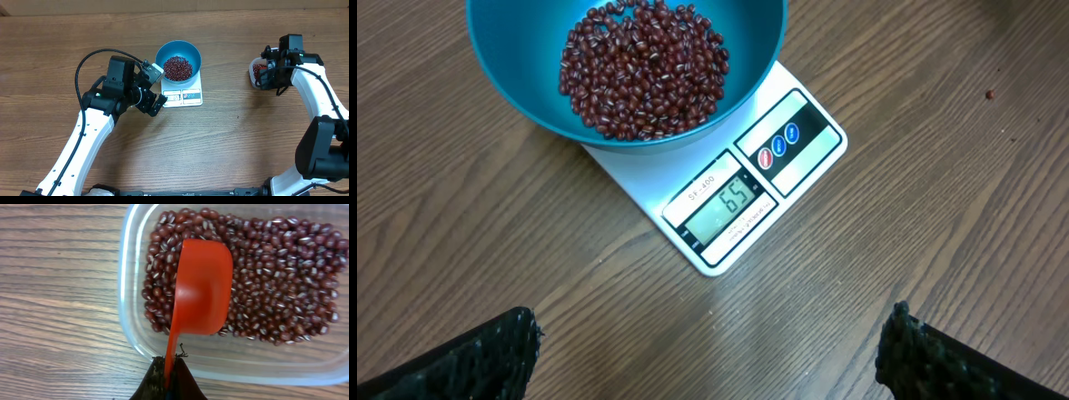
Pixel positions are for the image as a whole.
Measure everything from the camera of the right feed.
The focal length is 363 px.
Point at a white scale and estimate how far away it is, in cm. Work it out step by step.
Pixel: (725, 200)
Endpoints: (648, 215), (797, 80)
Size in the image = √((797 − 648)² + (215 − 80)²) = 201 px
Actual size ≈ 15.2 cm
Depth = focal length × actual size ÷ size in the image = 363 × 15.2 ÷ 201 = 27.5 cm
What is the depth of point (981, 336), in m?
0.270
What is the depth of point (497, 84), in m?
0.174
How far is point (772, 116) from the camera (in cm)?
26.9
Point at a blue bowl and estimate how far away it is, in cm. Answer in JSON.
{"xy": [625, 69], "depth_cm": 23.9}
